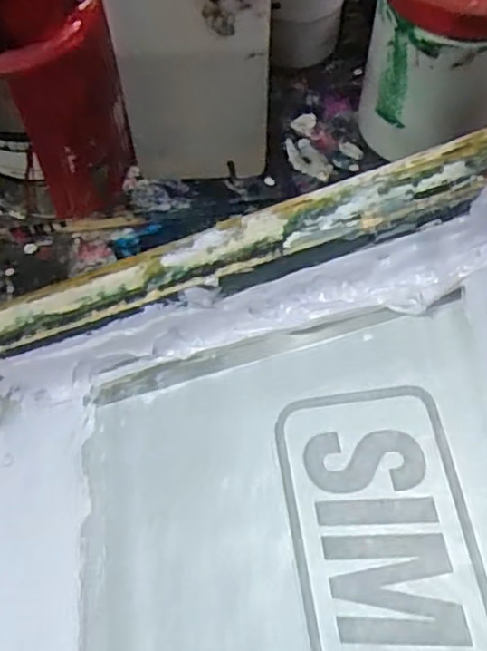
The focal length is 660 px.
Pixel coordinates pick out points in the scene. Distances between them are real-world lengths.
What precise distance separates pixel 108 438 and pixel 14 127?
19.9 centimetres

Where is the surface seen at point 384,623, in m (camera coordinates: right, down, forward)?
(0.054, 0.113, 0.254)

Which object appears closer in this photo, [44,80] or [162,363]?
[162,363]

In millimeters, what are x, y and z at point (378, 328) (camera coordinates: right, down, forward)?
(62, 1, 299)

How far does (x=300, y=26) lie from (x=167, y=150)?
15.6 centimetres

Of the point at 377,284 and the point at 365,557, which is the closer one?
the point at 365,557

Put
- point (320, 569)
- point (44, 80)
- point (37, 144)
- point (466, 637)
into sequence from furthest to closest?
point (37, 144) → point (44, 80) → point (320, 569) → point (466, 637)

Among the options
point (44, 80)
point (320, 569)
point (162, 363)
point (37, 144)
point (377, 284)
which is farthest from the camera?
point (37, 144)

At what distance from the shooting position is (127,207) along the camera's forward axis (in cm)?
48.7

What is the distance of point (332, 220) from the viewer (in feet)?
0.93

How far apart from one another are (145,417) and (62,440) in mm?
48

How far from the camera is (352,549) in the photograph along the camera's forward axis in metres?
0.27

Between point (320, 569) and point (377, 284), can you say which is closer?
point (320, 569)

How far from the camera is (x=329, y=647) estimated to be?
0.26 meters

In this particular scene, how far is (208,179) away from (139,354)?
0.680 ft

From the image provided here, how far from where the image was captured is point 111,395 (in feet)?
1.12

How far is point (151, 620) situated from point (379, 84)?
358 millimetres

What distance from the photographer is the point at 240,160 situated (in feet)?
1.59

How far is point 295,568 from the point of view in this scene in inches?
10.74

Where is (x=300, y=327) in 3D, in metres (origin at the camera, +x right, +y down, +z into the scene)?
(0.027, 0.001, 0.311)

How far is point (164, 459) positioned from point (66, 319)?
0.08 m

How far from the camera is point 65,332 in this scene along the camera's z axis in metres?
0.32

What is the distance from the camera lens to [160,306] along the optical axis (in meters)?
0.31
